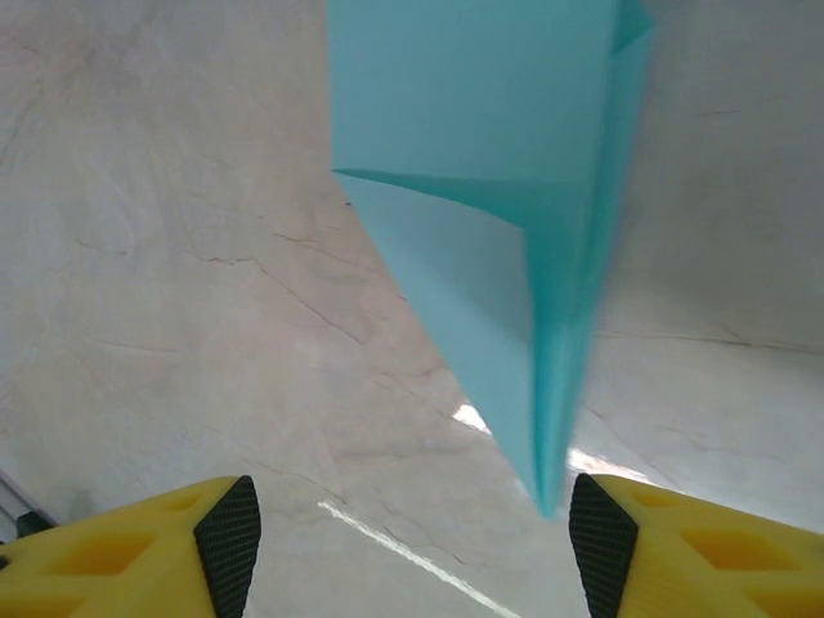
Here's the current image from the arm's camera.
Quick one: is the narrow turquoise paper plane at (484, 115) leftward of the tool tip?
no
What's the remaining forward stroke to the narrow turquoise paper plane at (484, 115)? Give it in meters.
0.085 m
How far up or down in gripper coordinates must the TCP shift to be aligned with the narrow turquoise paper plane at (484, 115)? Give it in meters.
up by 0.059 m
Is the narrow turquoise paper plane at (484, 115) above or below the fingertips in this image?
above
